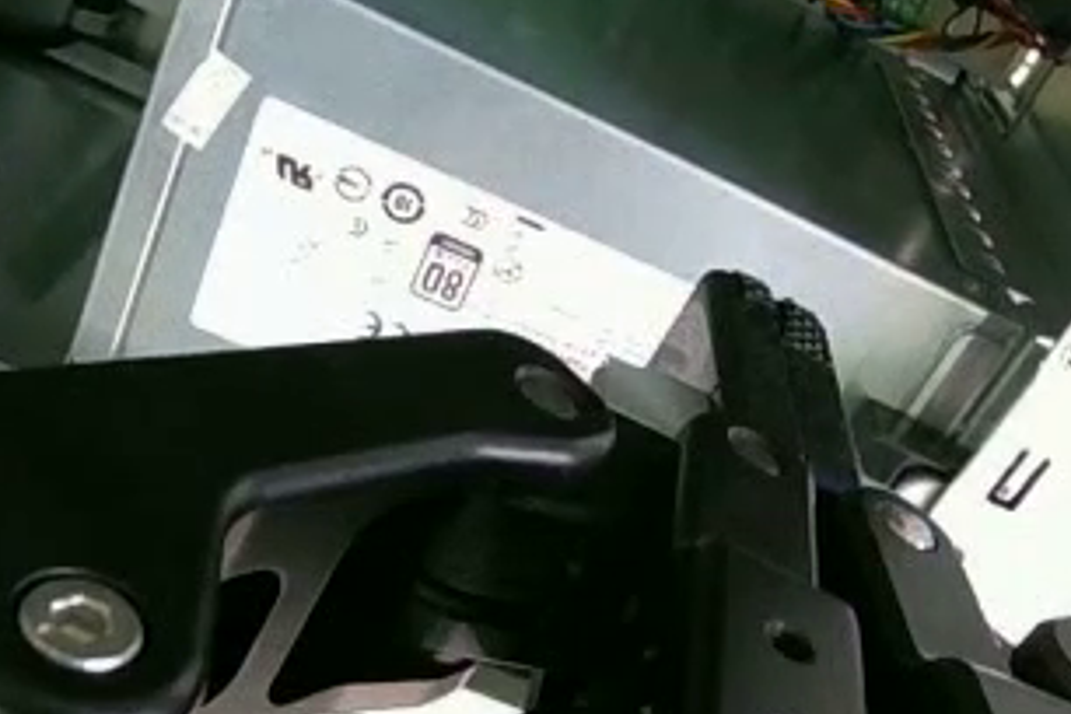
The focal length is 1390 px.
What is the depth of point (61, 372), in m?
0.09
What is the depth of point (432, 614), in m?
0.11
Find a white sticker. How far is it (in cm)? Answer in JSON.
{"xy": [211, 89], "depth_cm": 20.6}
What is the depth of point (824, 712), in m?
0.09
